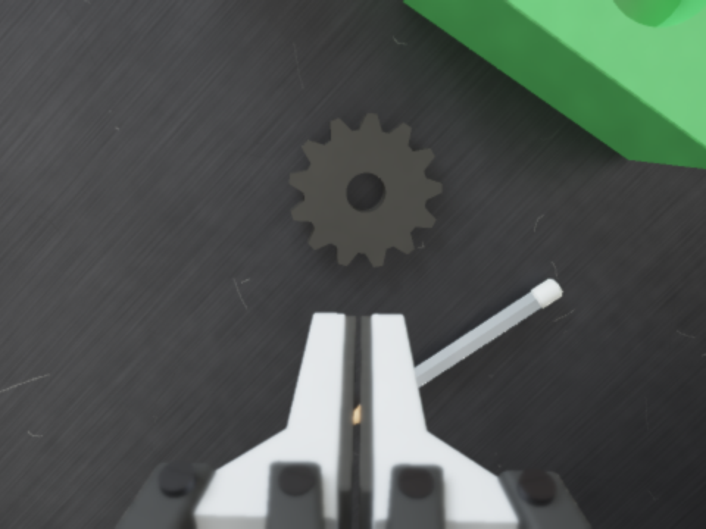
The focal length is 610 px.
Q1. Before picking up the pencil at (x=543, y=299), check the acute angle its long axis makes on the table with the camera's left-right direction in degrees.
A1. 33

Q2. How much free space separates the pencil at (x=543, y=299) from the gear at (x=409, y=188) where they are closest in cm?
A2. 4.3

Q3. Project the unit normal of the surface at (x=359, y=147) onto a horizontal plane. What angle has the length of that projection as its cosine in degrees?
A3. 90

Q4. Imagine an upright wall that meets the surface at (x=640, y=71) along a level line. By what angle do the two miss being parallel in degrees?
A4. 90

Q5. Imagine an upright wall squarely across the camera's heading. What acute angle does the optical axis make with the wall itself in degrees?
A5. 15

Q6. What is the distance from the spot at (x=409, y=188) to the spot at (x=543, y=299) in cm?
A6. 7.1

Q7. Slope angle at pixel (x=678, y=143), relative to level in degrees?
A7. 90

